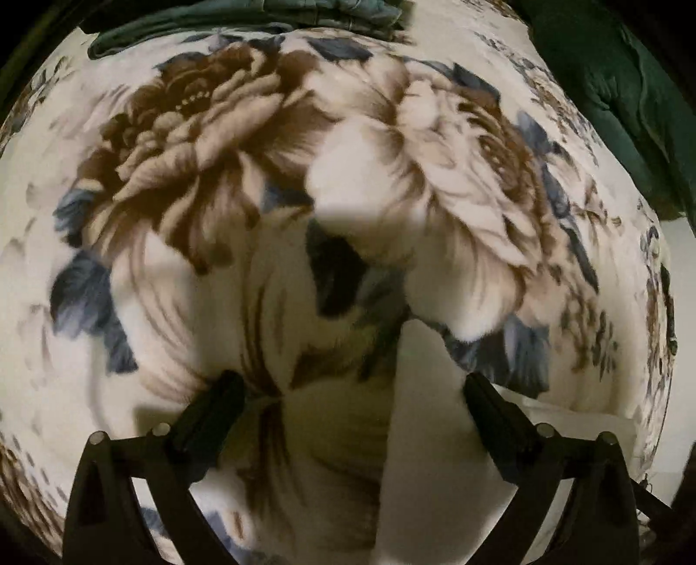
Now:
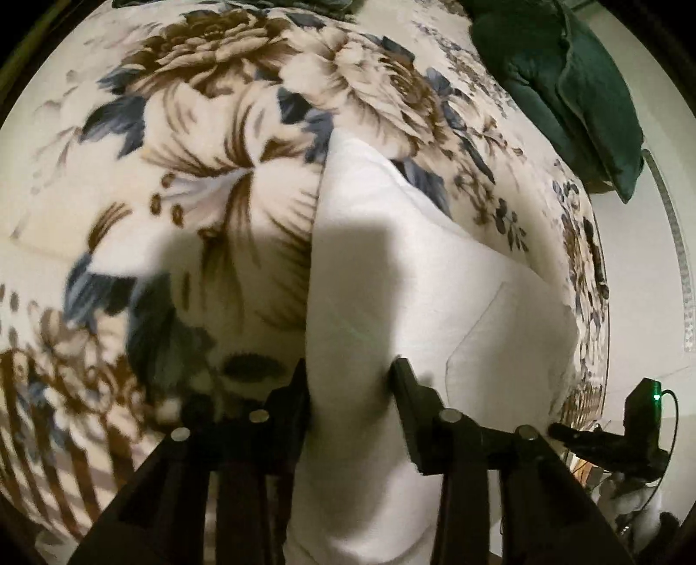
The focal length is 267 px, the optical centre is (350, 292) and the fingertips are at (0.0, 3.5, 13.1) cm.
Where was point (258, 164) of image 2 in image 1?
[288, 393]
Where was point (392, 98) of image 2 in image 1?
[489, 190]
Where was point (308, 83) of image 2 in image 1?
[358, 196]
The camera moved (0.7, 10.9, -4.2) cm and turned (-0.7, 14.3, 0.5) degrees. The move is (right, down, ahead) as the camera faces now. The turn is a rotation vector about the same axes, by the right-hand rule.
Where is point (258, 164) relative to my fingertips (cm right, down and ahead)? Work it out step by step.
Match in image 1: (288, 393)
Lens distortion: too large to triangulate
Estimated depth ≈ 12.5 cm
Right of the camera ≈ -5.0 cm
Down from the camera ≈ -6.9 cm
Offset = (right, down, depth) − fingertips = (-5.0, -6.9, 12.5) − (0.0, 3.5, 13.1) = (-5.0, -10.4, -0.6) cm
Would closing now pinch that exact spot? no
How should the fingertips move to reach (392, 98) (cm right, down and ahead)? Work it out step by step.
Match in image 1: (489, 190)
Lens distortion: too large to triangulate
Estimated depth ≈ 18.4 cm
Right of the camera ≈ 3.6 cm
Down from the camera ≈ -16.8 cm
Offset = (right, down, depth) − fingertips = (3.6, -16.8, 18.4) − (0.0, 3.5, 13.1) = (3.6, -20.3, 5.3) cm
Would closing now pinch that exact spot? no
